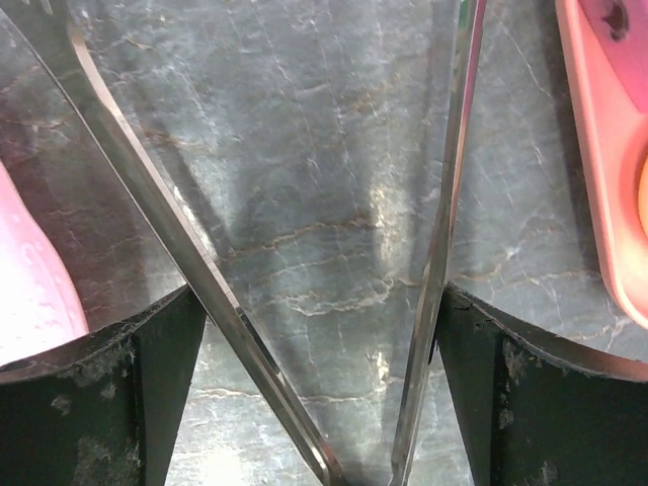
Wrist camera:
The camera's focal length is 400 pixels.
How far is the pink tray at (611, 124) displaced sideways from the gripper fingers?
10.3 centimetres to the right to line up with the pink tray at (611, 124).
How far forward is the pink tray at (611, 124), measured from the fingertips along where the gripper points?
The pink tray at (611, 124): 3.6 centimetres.
